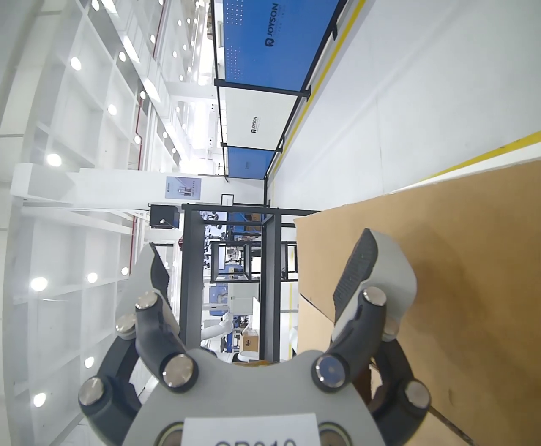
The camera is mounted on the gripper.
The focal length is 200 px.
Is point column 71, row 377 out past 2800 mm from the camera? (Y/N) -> Y
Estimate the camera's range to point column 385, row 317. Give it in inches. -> 2.6 in
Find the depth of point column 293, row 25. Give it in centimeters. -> 172.5 cm
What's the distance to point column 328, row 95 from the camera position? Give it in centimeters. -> 200.4 cm
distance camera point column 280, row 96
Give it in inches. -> 100.6 in
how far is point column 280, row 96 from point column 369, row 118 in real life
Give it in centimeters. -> 154.3 cm
